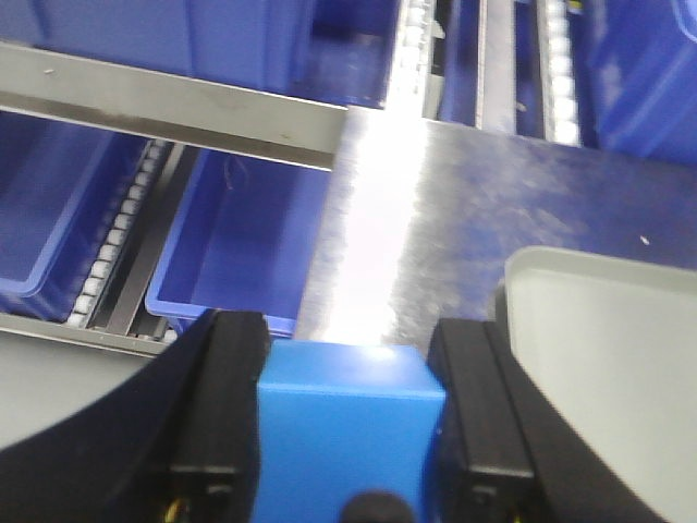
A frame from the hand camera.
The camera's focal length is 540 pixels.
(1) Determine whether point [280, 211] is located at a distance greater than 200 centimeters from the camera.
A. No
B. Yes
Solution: A.
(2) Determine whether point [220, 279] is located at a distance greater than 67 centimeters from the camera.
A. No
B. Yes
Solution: B.
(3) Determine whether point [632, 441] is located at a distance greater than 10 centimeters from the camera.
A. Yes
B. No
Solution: A.
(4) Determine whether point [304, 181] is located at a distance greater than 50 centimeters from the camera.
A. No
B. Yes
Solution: B.
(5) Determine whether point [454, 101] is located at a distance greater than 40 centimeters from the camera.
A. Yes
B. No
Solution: A.
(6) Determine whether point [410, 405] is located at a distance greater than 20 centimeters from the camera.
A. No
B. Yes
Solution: A.
